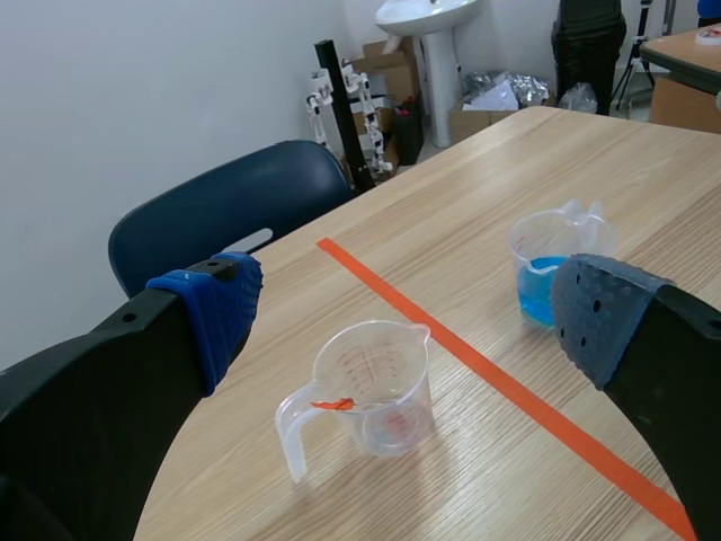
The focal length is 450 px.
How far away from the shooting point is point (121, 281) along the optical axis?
2.333ft

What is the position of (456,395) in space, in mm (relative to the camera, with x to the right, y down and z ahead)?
(85, 107, 406)

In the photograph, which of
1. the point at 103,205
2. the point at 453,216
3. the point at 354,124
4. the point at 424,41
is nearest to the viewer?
the point at 453,216

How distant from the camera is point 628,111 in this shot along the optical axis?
246.3cm

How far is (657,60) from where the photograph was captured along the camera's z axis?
2.944 feet

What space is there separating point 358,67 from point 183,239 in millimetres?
2060

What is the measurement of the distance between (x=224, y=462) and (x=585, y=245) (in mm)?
408

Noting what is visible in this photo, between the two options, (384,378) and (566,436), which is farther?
(384,378)

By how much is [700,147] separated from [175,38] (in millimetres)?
1300

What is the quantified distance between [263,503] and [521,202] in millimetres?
497

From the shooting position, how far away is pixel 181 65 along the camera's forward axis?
128.0 centimetres

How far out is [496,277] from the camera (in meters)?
0.515

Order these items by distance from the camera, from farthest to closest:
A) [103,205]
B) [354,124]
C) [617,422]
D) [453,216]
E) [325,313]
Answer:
1. [354,124]
2. [103,205]
3. [453,216]
4. [325,313]
5. [617,422]

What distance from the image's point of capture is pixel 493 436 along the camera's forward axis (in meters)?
0.366

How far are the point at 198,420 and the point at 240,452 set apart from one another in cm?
6.8

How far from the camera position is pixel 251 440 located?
0.419m

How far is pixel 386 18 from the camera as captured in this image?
2128 millimetres

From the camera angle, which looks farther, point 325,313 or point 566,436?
point 325,313

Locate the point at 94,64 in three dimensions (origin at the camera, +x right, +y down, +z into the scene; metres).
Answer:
(-0.636, -0.504, 1.031)

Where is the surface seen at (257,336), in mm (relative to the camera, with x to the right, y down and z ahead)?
(-128, 69, 530)

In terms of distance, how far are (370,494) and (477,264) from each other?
0.981ft

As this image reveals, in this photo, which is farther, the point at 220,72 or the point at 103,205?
the point at 220,72

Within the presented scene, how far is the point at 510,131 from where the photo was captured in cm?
80.7
